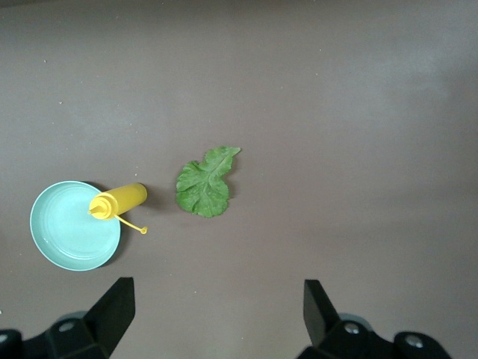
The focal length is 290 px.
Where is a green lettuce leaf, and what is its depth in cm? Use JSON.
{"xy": [202, 188], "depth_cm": 59.8}
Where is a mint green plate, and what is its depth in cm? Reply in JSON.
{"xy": [77, 241], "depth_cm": 63.5}
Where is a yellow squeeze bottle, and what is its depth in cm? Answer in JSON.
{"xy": [110, 203], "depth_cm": 47.2}
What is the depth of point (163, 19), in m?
0.57
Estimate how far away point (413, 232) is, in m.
0.60
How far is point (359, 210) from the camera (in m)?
0.60
